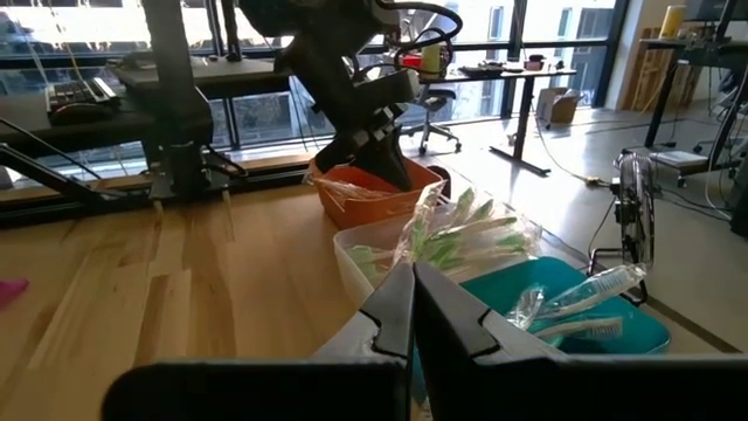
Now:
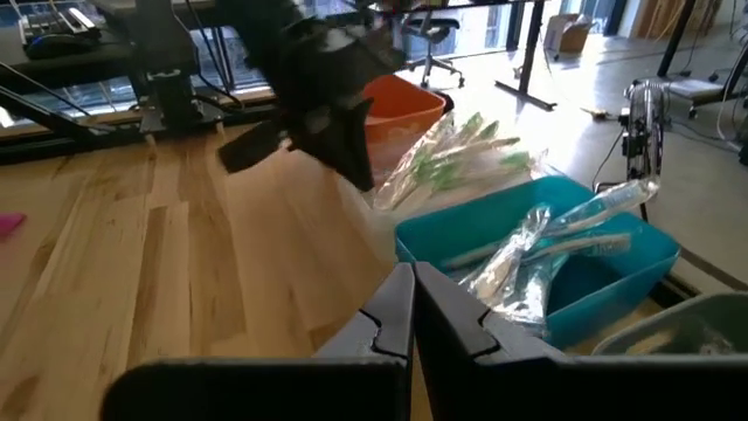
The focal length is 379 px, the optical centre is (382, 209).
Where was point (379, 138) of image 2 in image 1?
[377, 216]
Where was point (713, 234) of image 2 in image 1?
[713, 303]
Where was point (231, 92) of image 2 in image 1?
[239, 161]
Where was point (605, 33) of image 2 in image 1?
[593, 105]
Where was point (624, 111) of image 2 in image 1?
[615, 180]
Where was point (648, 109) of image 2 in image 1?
[637, 179]
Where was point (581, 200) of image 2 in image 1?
[573, 282]
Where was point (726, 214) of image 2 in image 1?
[724, 283]
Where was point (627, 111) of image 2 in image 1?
[617, 180]
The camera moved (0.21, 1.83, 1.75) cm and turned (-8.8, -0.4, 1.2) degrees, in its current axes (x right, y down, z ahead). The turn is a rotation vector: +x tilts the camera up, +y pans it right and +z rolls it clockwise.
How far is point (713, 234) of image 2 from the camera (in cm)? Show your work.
Match in image 1: (713, 303)
Lens distortion: small
Without the rotation = (713, 303) rotated by (8.8, 0.4, -1.2) degrees = (711, 237)
Parallax in y = 237 - 234 = 3 px, too small to triangulate
Depth ≈ 163.9 cm
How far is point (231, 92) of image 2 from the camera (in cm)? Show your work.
Match in image 1: (239, 161)
Lens distortion: small
Without the rotation = (239, 161) rotated by (8.8, 0.4, -1.2) degrees = (236, 104)
Parallax in y = 104 - 92 = 12 px
Pixels from centre = 104 - 209 = -105 px
Depth = (focal length · move down - pixels from centre · move ahead) / parallax = (379 · 1.83 - (-105) · 1.75) / 12 = (693.57 - (-183.75)) / 12 = 877.32 / 12 = 73.1 cm
